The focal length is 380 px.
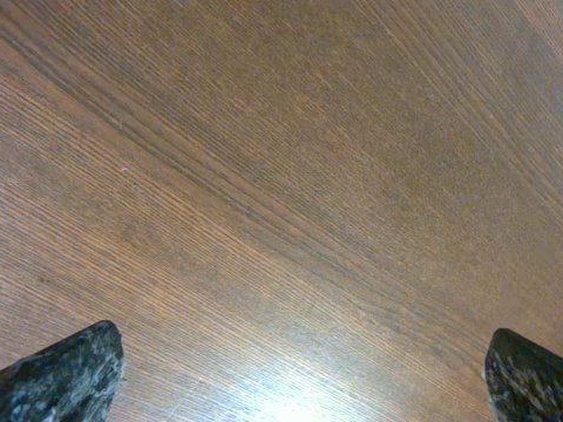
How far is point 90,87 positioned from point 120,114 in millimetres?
21

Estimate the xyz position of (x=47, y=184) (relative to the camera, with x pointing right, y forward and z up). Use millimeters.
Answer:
(-133, 227, 15)

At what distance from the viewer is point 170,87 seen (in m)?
0.237

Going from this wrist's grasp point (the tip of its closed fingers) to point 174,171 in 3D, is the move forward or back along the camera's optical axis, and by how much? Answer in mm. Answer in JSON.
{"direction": "forward", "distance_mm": 149}

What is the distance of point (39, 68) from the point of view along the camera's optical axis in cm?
21.9

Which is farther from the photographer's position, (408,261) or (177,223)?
(408,261)

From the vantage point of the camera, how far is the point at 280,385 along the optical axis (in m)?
0.282

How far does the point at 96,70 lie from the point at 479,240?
309 millimetres

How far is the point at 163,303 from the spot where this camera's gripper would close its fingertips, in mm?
179

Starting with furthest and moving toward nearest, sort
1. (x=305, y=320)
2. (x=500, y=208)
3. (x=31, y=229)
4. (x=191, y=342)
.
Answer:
(x=500, y=208) > (x=305, y=320) > (x=191, y=342) > (x=31, y=229)

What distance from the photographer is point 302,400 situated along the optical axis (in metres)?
0.289

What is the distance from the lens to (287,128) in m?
0.260

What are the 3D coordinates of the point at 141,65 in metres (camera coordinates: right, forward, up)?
(-0.082, 0.232, 0.086)

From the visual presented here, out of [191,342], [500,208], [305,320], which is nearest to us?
[191,342]

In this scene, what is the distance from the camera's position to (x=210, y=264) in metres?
0.257

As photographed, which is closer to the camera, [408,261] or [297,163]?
[297,163]

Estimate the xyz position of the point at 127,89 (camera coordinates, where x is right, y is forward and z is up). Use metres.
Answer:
(-0.090, 0.231, 0.072)

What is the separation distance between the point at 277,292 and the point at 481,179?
0.195 metres

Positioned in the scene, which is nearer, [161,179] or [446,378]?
[161,179]

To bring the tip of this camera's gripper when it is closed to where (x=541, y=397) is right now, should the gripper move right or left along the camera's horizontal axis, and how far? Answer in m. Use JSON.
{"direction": "right", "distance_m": 0.045}

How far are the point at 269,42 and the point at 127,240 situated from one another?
0.508 ft

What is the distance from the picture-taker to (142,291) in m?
0.247

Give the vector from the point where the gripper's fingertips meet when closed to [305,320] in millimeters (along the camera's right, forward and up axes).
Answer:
(11, 186, -47)

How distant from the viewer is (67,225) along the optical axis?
0.232m

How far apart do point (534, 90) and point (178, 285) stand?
0.329 metres

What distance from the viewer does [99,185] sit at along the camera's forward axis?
234 mm

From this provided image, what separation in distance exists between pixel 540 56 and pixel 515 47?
1.13 inches
